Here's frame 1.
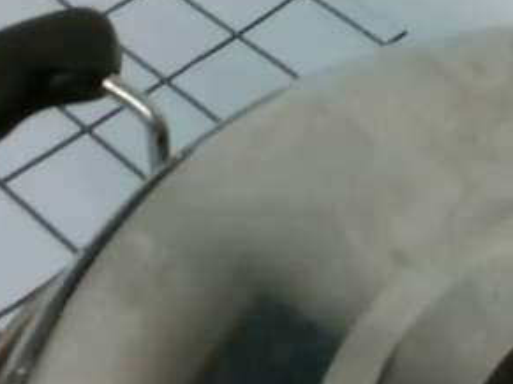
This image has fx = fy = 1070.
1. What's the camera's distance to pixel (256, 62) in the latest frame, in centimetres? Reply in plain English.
Along the camera's viewing axis, pixel (256, 62) in the latest frame is 49.3 cm out.
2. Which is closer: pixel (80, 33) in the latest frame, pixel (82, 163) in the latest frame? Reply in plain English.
In the depth comparison of pixel (80, 33) in the latest frame and pixel (82, 163) in the latest frame, the closer one is pixel (80, 33) in the latest frame.
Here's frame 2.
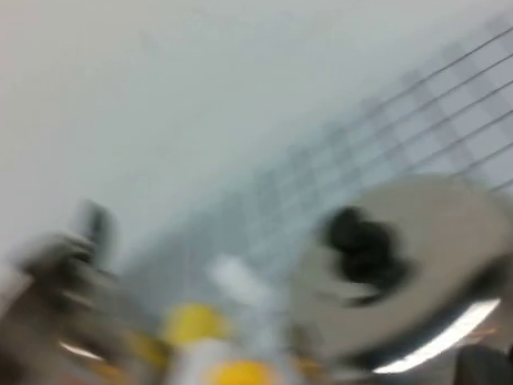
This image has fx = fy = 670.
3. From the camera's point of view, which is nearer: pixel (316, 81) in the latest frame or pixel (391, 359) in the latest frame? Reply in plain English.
Of pixel (316, 81) in the latest frame and pixel (391, 359) in the latest frame, the camera is closer to pixel (391, 359) in the latest frame.
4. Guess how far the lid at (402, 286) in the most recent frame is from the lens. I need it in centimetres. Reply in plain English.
The lid at (402, 286) in the most recent frame is at a depth of 46.8 cm.
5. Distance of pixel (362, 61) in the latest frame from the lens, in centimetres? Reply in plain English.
Relative to the camera, pixel (362, 61) in the latest frame sits at a depth of 74.1 cm.
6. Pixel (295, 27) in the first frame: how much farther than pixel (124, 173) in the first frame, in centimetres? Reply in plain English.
The depth gap between pixel (124, 173) in the first frame and the farther pixel (295, 27) in the first frame is 8.2 cm.
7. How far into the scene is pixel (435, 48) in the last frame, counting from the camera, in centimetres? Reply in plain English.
The camera is separated from pixel (435, 48) in the last frame by 74.0 cm.
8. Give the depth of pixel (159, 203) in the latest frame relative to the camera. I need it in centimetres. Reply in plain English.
Along the camera's viewing axis, pixel (159, 203) in the latest frame is 82.8 cm out.
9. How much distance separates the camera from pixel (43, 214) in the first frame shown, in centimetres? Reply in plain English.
Seen from the camera, pixel (43, 214) in the first frame shown lies at a depth of 41.1 cm.
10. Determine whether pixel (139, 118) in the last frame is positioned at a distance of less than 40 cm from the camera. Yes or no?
No.
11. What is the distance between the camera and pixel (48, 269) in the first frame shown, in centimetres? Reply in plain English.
The depth of pixel (48, 269) in the first frame shown is 39.4 cm.
